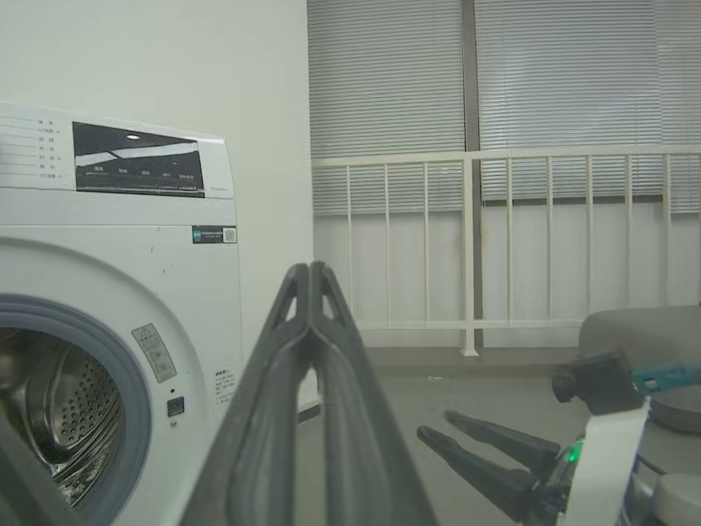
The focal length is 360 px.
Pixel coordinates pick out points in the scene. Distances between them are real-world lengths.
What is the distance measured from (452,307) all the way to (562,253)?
529 millimetres

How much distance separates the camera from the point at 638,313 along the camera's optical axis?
1.31m

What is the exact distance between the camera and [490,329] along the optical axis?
68.91 inches

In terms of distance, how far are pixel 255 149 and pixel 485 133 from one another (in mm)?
1070

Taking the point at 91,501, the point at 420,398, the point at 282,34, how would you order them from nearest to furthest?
1. the point at 91,501
2. the point at 282,34
3. the point at 420,398

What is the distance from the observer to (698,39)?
1.53 metres

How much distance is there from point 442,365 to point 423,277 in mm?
416

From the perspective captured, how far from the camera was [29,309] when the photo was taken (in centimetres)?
34.9

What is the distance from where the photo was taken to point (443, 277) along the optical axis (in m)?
1.71

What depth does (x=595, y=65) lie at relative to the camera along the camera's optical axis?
1574mm

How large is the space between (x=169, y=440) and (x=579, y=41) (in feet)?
6.68

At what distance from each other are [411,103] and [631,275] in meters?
1.23

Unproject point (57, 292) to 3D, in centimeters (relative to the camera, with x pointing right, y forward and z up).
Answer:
(-32.8, 36.7, -3.4)

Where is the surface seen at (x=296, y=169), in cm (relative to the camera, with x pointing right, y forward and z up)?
(-19.5, 126.0, 33.5)

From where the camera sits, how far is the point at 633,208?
1598mm

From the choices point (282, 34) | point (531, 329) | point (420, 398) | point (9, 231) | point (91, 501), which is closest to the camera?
point (9, 231)

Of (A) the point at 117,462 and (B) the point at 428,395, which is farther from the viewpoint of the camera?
(B) the point at 428,395

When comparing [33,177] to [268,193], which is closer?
[33,177]

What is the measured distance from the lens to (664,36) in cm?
153.7

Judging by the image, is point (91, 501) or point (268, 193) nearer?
point (91, 501)

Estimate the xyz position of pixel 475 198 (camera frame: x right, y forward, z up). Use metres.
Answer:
(0.534, 1.605, 0.281)

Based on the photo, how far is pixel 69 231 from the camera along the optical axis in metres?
0.36

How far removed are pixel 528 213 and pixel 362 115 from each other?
86.1 cm
